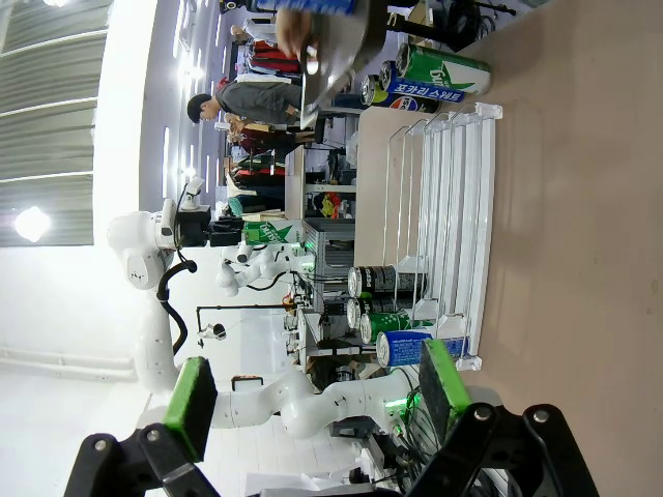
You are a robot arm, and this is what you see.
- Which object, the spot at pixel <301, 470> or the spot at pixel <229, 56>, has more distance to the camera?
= spot at pixel <229, 56>
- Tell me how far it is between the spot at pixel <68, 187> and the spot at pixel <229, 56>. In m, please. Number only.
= 3.46
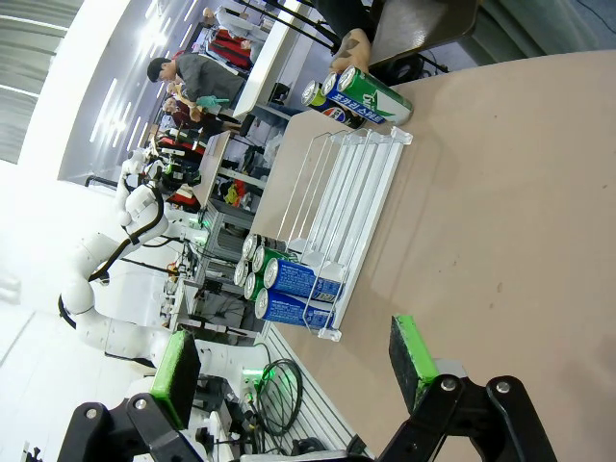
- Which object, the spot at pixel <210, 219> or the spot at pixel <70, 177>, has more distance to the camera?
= spot at pixel <70, 177>
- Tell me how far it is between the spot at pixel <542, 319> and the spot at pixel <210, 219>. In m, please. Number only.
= 2.77
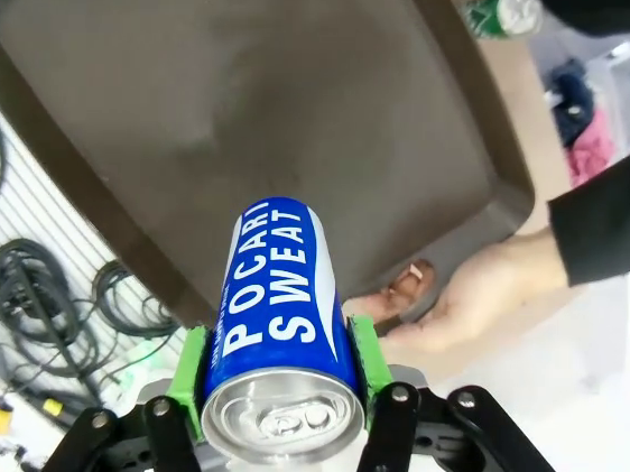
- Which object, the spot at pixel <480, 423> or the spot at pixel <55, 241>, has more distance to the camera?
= spot at pixel <55, 241>
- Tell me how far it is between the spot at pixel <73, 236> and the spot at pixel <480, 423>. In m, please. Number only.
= 0.73
